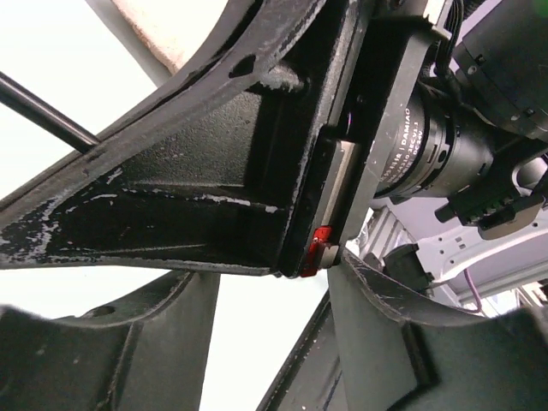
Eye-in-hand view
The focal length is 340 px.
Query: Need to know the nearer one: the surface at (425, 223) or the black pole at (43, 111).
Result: Of the two, the surface at (425, 223) and the black pole at (43, 111), the one nearest the camera is the black pole at (43, 111).
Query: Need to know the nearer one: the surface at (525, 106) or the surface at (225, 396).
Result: Of the two, the surface at (525, 106) and the surface at (225, 396), the one nearest the camera is the surface at (525, 106).
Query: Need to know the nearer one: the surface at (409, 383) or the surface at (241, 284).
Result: Of the two, the surface at (409, 383) and the surface at (241, 284), the one nearest the camera is the surface at (409, 383).
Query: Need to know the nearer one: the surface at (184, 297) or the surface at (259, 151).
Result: Of the two, the surface at (184, 297) and the surface at (259, 151), the one nearest the camera is the surface at (184, 297).
